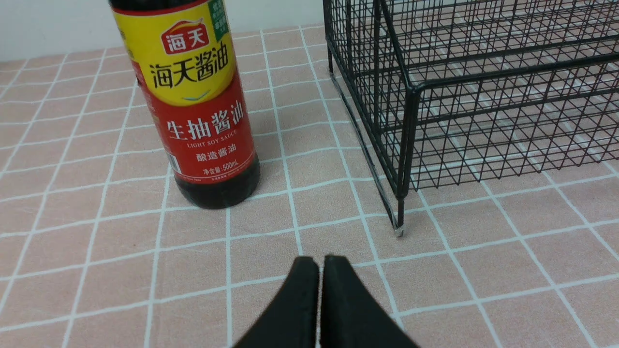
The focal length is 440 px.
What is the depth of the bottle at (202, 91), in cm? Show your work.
Actual size ~ 6.6 cm
Opposite edges: (149, 110), (240, 78)
Size in pixels = sqrt((240 - 149)**2 + (110 - 78)**2) = 96 px
Depth = focal length * actual size / size in pixels = 440 * 6.6 / 96 = 30.2 cm
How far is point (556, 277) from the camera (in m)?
0.304
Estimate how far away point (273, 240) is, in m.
0.342
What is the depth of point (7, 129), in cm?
47.5
